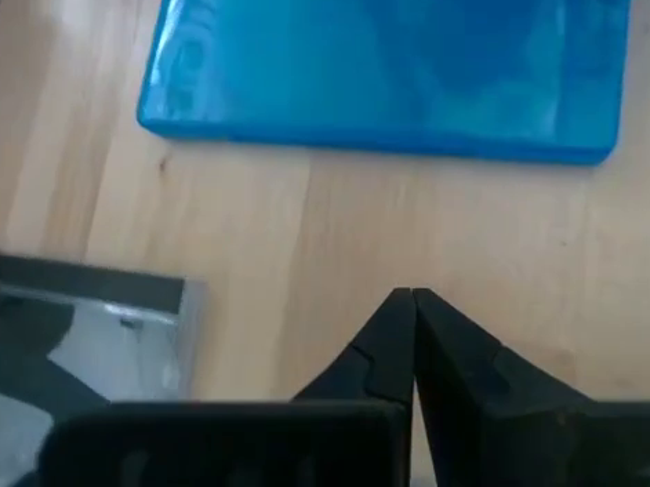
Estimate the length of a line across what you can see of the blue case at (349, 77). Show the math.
Real size ≈ 17.0 cm
Endpoints: (145, 77), (621, 77)
Size in pixels = 621 − 145 = 476 px
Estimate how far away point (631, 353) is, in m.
0.13
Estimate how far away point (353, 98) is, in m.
0.15
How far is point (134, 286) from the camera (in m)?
0.17
